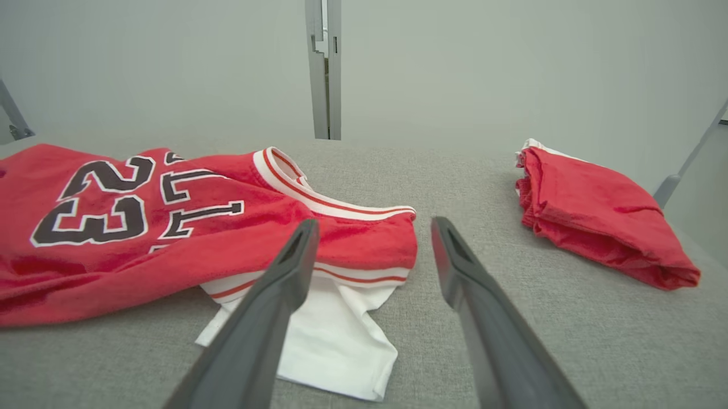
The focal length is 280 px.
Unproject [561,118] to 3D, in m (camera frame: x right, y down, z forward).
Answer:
(0.512, -0.218, 0.707)

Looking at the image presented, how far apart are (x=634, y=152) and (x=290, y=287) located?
101.5 cm

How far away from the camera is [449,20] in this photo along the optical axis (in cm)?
61.8

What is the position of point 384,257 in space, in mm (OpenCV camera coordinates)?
(16, 39, 200)

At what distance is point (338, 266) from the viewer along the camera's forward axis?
7.64 inches

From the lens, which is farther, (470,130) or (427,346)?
(470,130)

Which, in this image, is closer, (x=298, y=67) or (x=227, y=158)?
(x=227, y=158)

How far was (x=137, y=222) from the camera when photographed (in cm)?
22.3

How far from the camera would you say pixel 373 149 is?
1.466 ft

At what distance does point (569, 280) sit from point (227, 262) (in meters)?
0.273

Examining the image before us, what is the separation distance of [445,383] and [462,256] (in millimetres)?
130

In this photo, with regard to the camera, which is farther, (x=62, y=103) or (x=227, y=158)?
(x=62, y=103)

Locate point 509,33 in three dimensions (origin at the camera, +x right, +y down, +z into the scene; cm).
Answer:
(33.2, -38.3, 62.0)

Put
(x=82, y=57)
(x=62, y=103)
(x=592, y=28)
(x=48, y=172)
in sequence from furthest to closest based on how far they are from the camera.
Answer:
(x=62, y=103) → (x=82, y=57) → (x=592, y=28) → (x=48, y=172)

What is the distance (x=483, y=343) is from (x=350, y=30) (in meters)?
0.731

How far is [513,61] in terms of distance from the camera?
0.650 metres

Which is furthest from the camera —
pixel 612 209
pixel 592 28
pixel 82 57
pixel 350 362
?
pixel 82 57

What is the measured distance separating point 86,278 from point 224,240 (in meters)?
0.096

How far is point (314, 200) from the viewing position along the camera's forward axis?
0.818ft

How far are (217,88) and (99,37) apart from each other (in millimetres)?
334

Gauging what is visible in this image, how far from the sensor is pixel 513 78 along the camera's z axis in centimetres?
67.0

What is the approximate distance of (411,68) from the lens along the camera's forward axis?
68.0 centimetres

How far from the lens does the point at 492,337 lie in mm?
64
